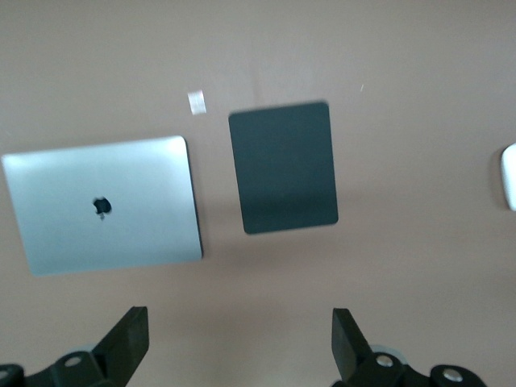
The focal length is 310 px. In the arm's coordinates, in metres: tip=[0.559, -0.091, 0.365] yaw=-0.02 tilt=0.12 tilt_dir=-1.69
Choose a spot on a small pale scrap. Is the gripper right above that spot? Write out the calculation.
Small pale scrap: at (196, 98)
Going straight down, the gripper lands at: (256, 190)
Error right in the image ≈ -0.093 m
Error up in the image ≈ 0.148 m
Image right, in the arm's axes = (cos(yaw), sin(yaw)) = (cos(-0.02), sin(-0.02)) = (1.000, -0.020)
Image up, in the arm's axes = (-sin(yaw), cos(yaw)) = (0.020, 1.000)
Move = error right · image right + error up · image up = -0.093 · (1.000, -0.020) + 0.148 · (0.020, 1.000) = (-0.090, 0.150) m
New position = tip + move = (0.559, -0.091) + (-0.090, 0.150) = (0.469, 0.059) m
Length of the move = √((-0.090)² + 0.150²) = 0.175 m
Lined up (within 0.02 m)? 0.175 ≥ 0.02, so no
